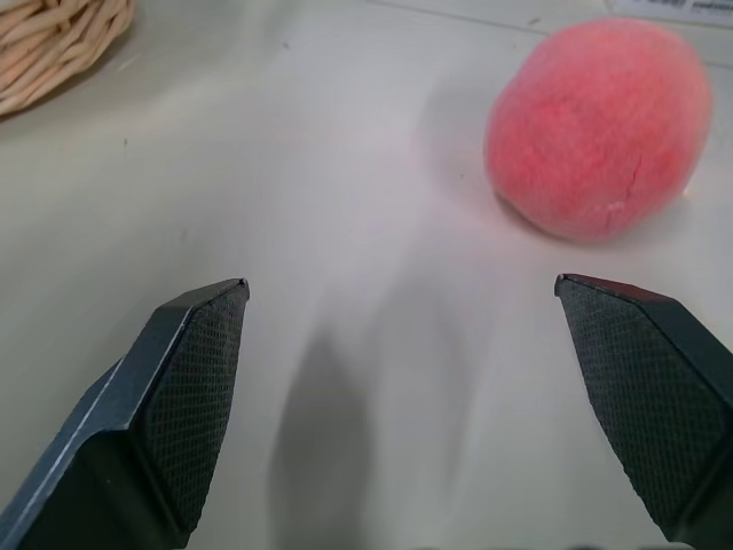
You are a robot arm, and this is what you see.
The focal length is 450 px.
The distance from the camera to pixel [56, 36] is 0.188 m.
Seen from the camera, pixel [542, 122] lies at a depth of 0.141 m.
Pixel [627, 42] sits 0.133 m from the camera.
Given pixel [646, 383] and pixel [415, 442], the farther one from the lens is pixel [415, 442].
